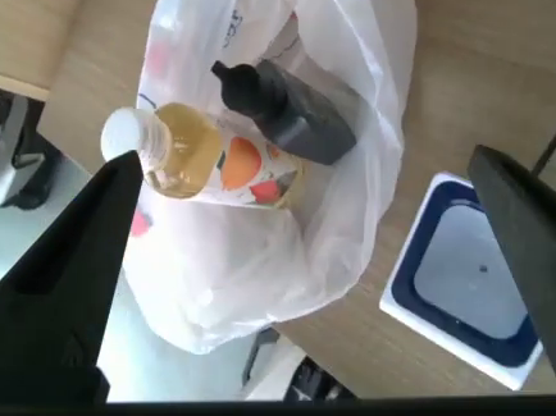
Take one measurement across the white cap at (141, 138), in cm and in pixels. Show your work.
Real size ~ 4.3 cm
Endpoints: (102, 129), (170, 145)
Apparent size = sqrt((170 - 102)**2 + (145 - 129)**2) = 70 px
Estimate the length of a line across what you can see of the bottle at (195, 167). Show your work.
Real size ~ 5.9 cm
Endpoints: (182, 198), (216, 121)
Apparent size = sqrt((216 - 182)**2 + (198 - 121)**2) = 84 px
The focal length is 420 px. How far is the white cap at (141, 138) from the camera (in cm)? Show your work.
Depth = focal length * real size / apparent size = 420 * 4.3 / 70 = 25.8 cm
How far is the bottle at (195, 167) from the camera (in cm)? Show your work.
Depth = focal length * real size / apparent size = 420 * 5.9 / 84 = 29.5 cm
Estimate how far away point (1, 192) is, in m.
1.64
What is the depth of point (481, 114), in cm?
29.9
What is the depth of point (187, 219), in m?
0.38
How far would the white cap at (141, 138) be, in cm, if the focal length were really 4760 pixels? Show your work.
Depth = focal length * real size / apparent size = 4760 * 4.3 / 70 = 292.4 cm
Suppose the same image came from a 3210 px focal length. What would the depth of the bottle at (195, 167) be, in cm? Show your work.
Depth = focal length * real size / apparent size = 3210 * 5.9 / 84 = 225.5 cm
